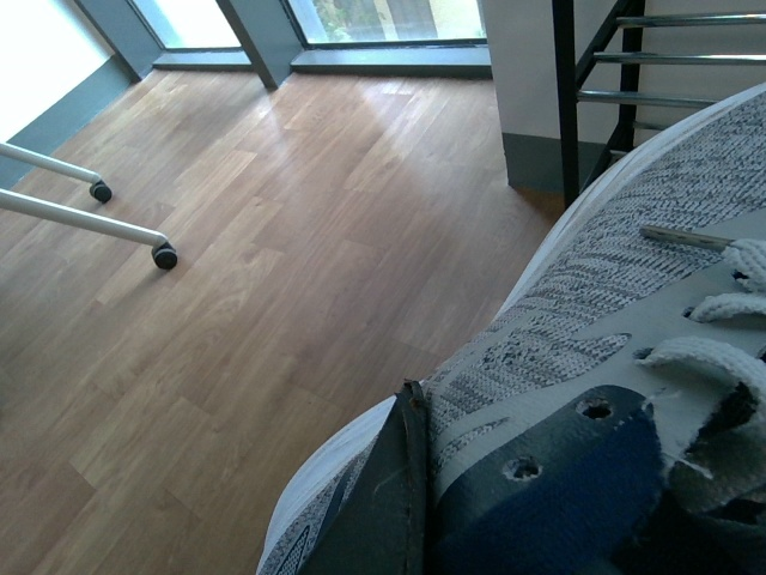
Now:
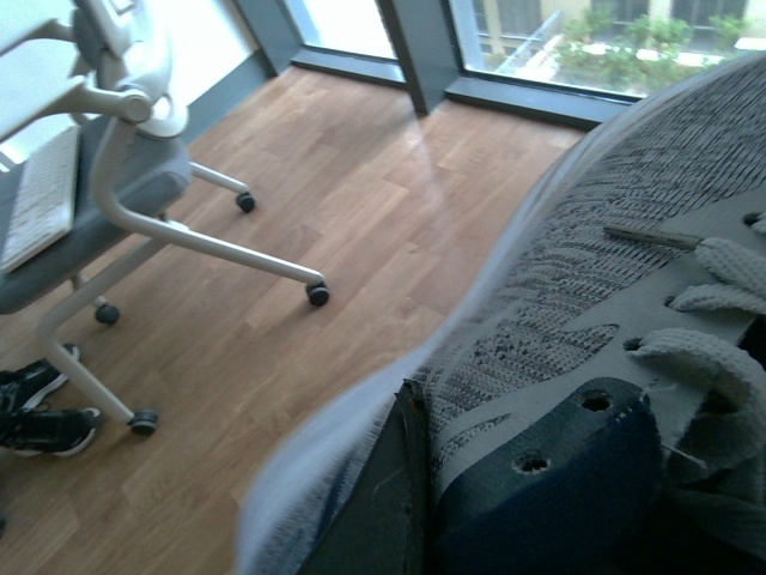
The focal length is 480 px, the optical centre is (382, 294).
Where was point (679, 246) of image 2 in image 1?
on the gripper
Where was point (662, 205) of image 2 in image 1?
moved
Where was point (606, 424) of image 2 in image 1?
on the gripper
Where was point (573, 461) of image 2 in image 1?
on the gripper
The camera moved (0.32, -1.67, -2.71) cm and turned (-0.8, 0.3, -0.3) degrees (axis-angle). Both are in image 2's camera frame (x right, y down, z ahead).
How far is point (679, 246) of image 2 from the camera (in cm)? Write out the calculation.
Match in image 1: it moves with the camera, so can't triangulate
Estimated depth ≈ 9.4 cm
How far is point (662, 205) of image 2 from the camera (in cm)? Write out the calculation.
Match in image 1: it moved, so can't triangulate
Estimated depth ≈ 10.9 cm
